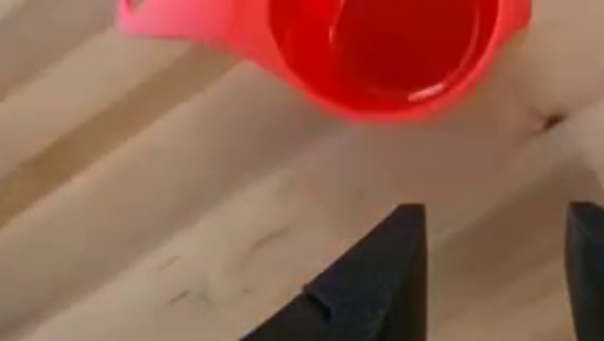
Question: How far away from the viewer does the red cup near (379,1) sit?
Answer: about 26.5 centimetres

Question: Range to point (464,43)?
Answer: about 25.4 centimetres

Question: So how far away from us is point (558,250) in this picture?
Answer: about 24.7 centimetres

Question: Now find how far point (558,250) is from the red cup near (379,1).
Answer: about 11.7 centimetres

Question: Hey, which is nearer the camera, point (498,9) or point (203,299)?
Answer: point (498,9)

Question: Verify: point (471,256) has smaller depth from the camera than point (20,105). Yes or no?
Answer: yes

